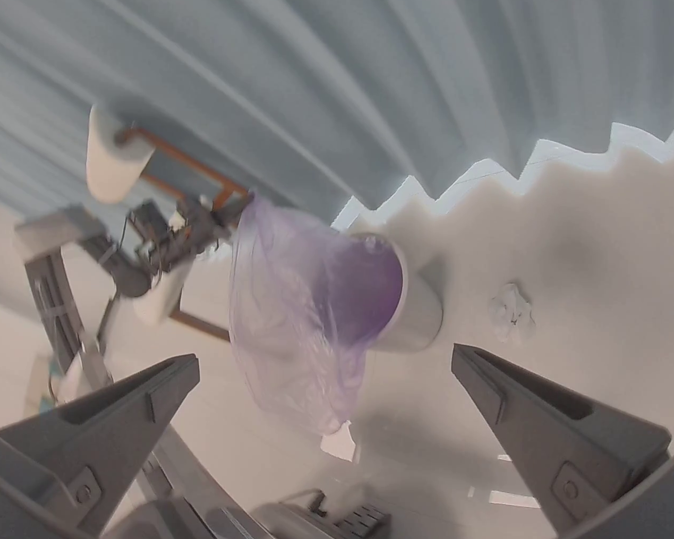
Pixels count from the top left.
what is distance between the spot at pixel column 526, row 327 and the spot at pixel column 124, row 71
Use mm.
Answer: Roughly 1074mm in a straight line.
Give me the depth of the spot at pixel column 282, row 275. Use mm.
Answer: I'd say 422mm.
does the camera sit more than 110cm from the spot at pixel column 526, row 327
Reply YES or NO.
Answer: NO
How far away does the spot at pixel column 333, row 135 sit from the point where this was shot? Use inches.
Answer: It's 26.8in away.
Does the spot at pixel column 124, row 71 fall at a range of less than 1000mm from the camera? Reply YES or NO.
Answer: YES
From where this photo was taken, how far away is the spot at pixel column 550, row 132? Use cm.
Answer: Roughly 53.9cm.
